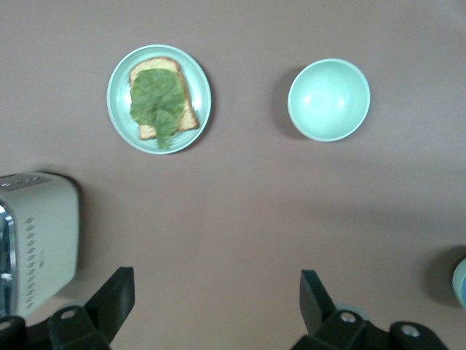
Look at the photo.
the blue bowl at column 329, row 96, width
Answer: I'd estimate 13.5 cm.
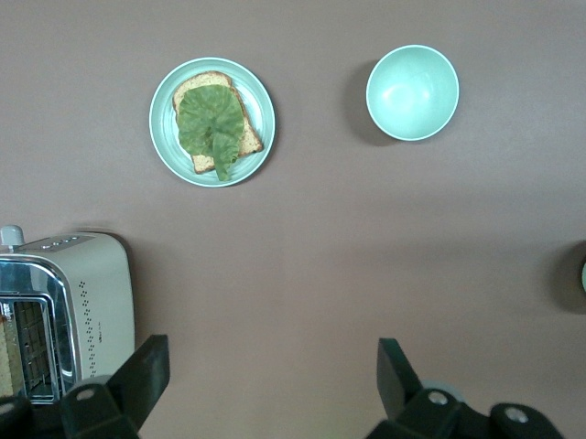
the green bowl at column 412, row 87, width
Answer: I'd estimate 13.2 cm.
